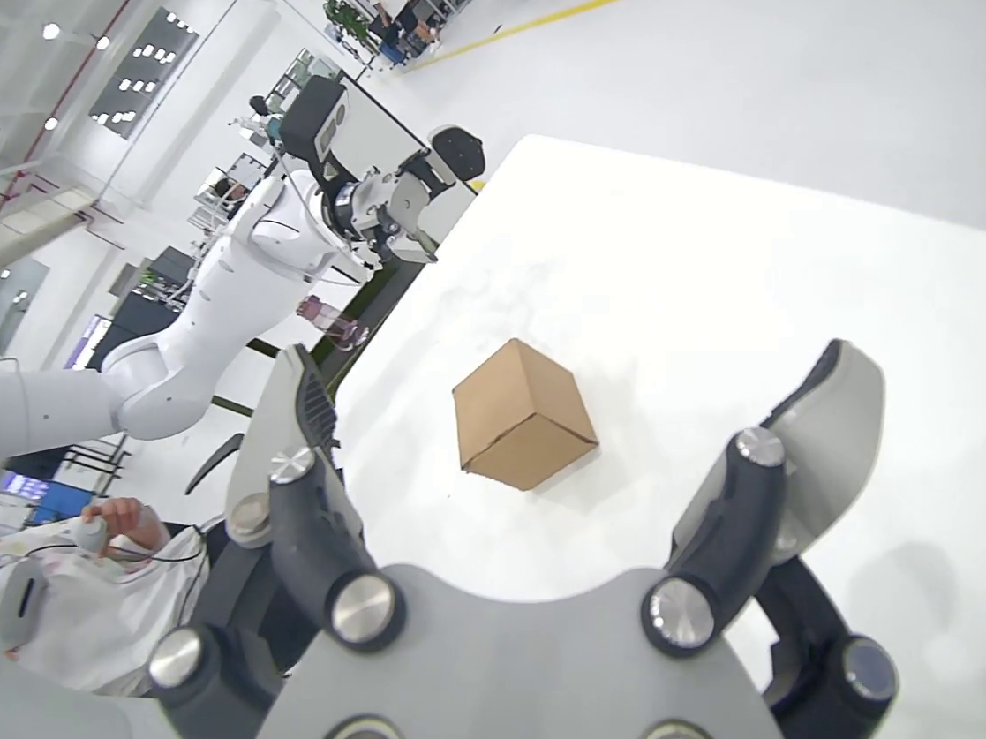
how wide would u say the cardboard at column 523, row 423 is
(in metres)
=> 0.120 metres.
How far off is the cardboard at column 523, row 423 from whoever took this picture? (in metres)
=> 0.305 metres.
